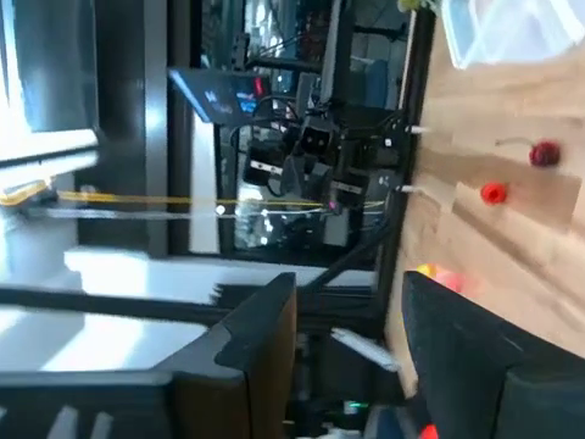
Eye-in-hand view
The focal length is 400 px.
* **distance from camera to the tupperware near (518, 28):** 0.31 m
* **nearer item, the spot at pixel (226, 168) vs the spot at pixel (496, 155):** the spot at pixel (496, 155)
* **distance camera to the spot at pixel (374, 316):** 0.82 m
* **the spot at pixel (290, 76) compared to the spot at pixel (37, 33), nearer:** the spot at pixel (290, 76)
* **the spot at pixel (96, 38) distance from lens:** 3.27 m
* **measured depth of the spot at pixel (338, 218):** 1.31 m
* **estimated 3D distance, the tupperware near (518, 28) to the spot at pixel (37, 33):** 3.14 m
